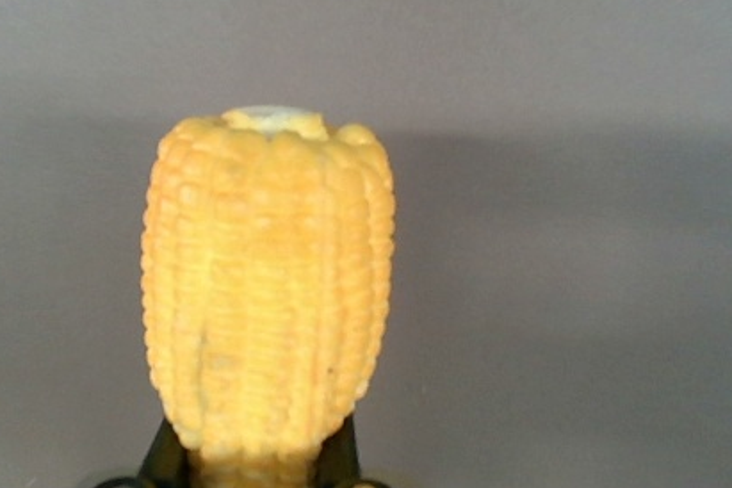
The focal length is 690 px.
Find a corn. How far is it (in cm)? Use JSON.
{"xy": [271, 203], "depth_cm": 11.7}
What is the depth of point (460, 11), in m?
0.22
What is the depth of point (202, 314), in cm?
12.1
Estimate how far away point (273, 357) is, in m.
0.12
